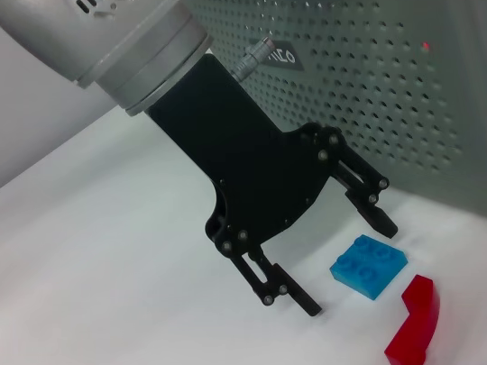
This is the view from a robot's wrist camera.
* **the block width (real):** 1.2 in.
* **the small dark label at (281,55) to the block at (369,264) dist:** 5.5 in.
